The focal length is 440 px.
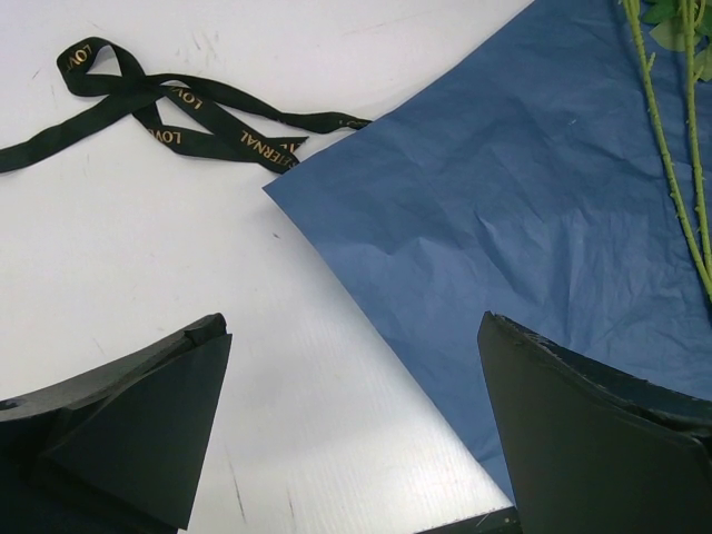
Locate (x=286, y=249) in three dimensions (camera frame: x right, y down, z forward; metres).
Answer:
(-0.065, -0.022, 0.394)

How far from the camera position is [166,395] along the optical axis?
0.10 meters

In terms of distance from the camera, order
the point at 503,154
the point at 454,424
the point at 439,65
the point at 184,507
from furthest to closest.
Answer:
the point at 439,65 > the point at 503,154 > the point at 454,424 > the point at 184,507

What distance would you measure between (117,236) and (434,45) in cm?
34.6

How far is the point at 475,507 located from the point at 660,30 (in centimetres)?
46.6

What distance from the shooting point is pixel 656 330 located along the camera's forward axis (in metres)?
0.37

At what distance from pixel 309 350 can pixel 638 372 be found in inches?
11.12

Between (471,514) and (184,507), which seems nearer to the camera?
(184,507)

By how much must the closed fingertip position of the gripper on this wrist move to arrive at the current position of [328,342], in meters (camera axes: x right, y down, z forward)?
(-0.025, 0.043, 0.233)

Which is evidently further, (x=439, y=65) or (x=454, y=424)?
(x=439, y=65)

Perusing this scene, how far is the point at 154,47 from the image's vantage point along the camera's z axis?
419 millimetres

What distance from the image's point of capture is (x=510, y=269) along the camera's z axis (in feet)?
1.19

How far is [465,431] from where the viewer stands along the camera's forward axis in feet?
1.17

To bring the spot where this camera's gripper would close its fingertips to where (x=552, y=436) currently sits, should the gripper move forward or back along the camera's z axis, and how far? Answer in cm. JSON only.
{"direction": "back", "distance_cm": 5.4}

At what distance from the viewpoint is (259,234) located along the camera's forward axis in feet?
1.30

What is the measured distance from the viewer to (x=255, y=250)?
395mm

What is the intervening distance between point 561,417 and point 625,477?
0.071 feet

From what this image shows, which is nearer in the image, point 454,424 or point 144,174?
point 454,424

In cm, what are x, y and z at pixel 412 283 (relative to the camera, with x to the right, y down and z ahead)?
(4.1, 0.7, 33.7)

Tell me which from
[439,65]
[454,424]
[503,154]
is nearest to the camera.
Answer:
[454,424]

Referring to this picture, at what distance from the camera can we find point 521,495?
0.371 ft

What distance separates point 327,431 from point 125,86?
36.6 centimetres

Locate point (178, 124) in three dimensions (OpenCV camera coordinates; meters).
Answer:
(-0.170, -0.141, 0.409)

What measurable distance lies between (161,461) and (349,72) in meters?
0.39

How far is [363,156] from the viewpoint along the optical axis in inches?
13.81

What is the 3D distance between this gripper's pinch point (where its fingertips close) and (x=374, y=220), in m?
0.19

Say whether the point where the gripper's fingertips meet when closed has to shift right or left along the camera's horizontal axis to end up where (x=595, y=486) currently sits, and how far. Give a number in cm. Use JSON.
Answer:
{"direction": "right", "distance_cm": 4.5}
